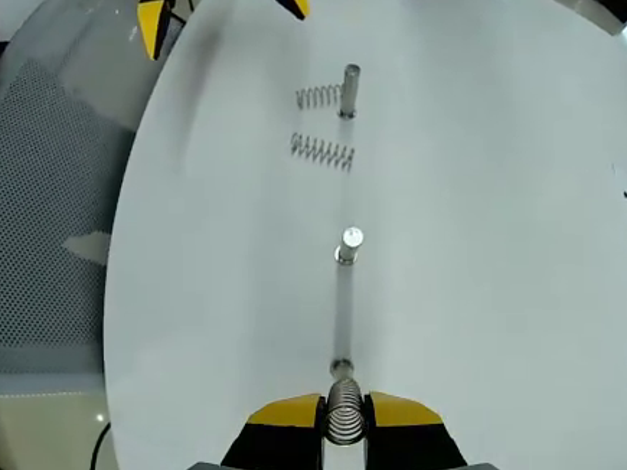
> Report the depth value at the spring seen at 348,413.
About 10.3 centimetres.
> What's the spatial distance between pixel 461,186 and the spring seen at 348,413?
About 20.9 centimetres.
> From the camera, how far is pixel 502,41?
About 29.5 centimetres.
